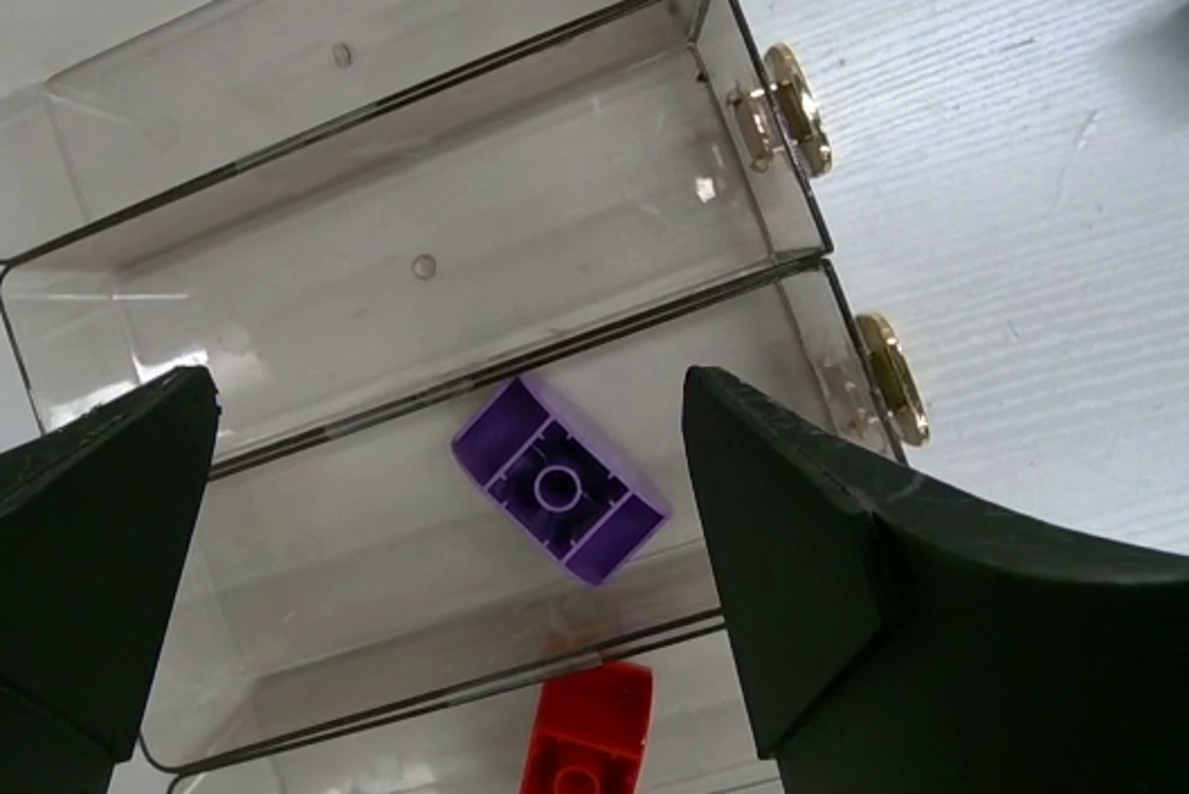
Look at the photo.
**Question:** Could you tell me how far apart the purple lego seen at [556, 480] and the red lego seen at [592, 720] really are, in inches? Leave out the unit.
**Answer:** 2.7

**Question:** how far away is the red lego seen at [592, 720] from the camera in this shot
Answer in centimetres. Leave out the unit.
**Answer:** 25.3

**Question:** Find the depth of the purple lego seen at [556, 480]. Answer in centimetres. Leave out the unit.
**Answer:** 26.1

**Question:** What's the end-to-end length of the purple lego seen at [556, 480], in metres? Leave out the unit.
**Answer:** 0.061

